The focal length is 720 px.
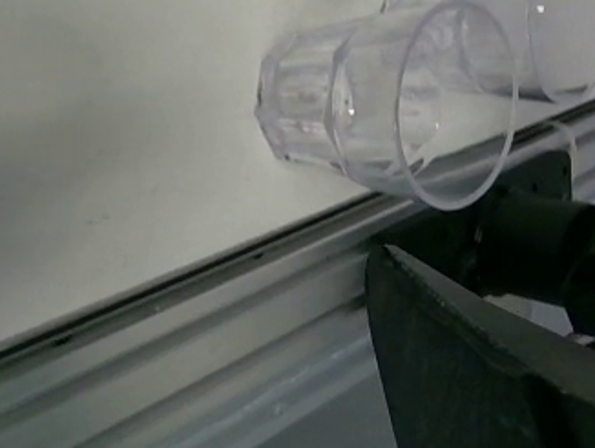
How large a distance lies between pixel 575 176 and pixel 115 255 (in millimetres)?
388

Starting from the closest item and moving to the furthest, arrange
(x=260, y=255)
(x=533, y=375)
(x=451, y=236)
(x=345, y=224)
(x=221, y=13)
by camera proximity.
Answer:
(x=533, y=375)
(x=221, y=13)
(x=260, y=255)
(x=345, y=224)
(x=451, y=236)

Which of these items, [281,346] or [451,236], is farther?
[451,236]

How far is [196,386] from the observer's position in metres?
0.34

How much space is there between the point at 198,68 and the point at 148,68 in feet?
0.09

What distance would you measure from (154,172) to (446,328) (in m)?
0.21

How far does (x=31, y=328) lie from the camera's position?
0.27 meters

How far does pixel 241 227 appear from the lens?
34.2 centimetres

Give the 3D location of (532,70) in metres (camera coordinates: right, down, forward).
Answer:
(0.105, -0.070, 0.335)

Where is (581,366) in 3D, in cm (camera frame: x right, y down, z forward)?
(3.3, 1.7, 9.0)

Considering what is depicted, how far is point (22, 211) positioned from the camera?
0.26m

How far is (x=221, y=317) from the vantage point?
0.34 metres

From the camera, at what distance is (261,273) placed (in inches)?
13.92

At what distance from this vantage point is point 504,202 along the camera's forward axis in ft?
1.49

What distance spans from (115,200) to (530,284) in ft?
0.84

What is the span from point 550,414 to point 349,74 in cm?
22.8

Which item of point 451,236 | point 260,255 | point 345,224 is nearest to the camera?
point 260,255

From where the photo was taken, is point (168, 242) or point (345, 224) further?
point (345, 224)

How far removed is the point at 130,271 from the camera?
30.3cm

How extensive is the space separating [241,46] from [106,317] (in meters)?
0.14

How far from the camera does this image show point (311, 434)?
0.39 meters

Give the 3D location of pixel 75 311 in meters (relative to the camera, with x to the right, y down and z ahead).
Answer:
(-0.091, 0.036, 0.287)
